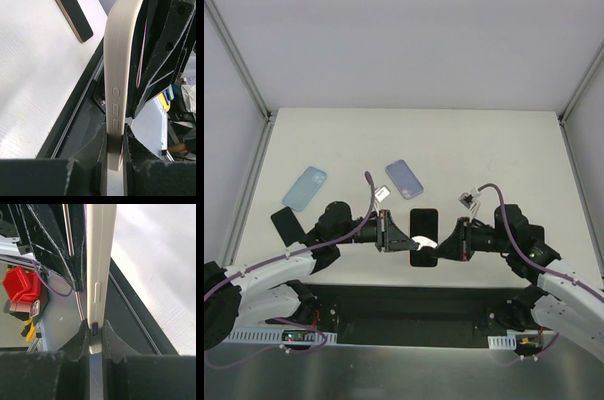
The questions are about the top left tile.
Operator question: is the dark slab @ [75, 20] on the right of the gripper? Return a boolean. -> false
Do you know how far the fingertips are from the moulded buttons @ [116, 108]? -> 0.050 m
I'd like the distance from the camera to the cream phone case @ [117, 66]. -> 0.084 m
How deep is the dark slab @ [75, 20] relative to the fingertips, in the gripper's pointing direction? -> 0.356 m
